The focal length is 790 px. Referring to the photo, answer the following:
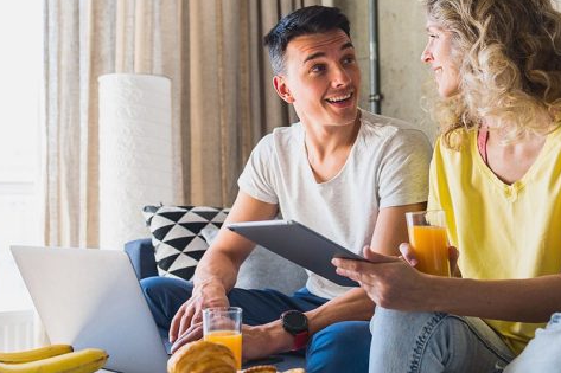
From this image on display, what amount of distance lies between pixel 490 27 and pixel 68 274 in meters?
0.97

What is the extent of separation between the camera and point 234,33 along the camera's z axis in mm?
3350

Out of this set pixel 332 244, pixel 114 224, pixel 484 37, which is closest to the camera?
pixel 332 244

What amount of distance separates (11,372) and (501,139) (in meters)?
1.11

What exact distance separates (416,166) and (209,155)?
4.60ft

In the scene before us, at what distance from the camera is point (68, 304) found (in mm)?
1486

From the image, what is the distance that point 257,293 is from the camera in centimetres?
219

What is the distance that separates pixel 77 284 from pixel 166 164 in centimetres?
145

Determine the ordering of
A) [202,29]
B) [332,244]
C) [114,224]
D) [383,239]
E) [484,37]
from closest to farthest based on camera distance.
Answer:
[332,244], [484,37], [383,239], [114,224], [202,29]

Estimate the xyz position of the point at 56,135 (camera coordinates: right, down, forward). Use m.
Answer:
(-0.86, -0.20, 3.01)

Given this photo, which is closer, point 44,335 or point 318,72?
point 318,72

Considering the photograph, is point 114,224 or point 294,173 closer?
point 294,173

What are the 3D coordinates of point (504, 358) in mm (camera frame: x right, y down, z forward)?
(418, 321, 1485)

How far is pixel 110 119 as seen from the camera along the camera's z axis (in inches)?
111

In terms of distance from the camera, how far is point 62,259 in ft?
4.74

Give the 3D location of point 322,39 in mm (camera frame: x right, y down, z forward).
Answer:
(117, -416, 2245)

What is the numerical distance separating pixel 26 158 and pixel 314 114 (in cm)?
149

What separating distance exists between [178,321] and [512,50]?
0.96 metres

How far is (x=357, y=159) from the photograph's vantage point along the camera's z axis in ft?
7.02

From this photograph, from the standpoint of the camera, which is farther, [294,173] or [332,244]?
[294,173]

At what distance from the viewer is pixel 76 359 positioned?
1.19 metres

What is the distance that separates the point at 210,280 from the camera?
205 centimetres

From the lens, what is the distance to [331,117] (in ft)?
7.18
